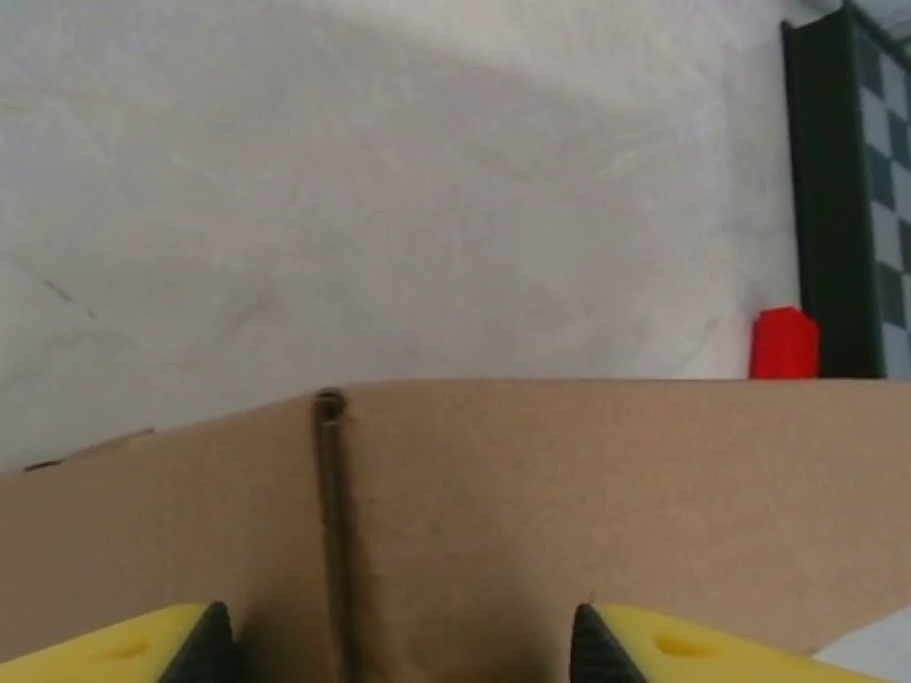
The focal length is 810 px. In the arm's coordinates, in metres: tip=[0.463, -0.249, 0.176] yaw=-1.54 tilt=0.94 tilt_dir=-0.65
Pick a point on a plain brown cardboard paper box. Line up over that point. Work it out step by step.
Plain brown cardboard paper box: at (403, 540)
Spot straight below the gripper: (401, 647)
Gap right in the picture ~ -0.007 m
Gap up in the picture ~ 0.013 m
Picture right, in the arm's axes = (cos(yaw), sin(yaw)) = (cos(-1.54), sin(-1.54)) = (0.031, -1.000)
Picture up, in the arm's axes = (-sin(yaw), cos(yaw)) = (1.000, 0.031)
Move = gap right * picture right + gap up * picture up = -0.007 * (0.031, -1.000) + 0.013 * (1.000, 0.031) = (0.013, 0.007) m
Target = tip + move = (0.463, -0.249) + (0.013, 0.007) = (0.476, -0.242) m
Length of the move = sqrt(0.013**2 + 0.007**2) = 0.015 m
Lined up already (within 0.02 m)? 0.015 < 0.02, so yes
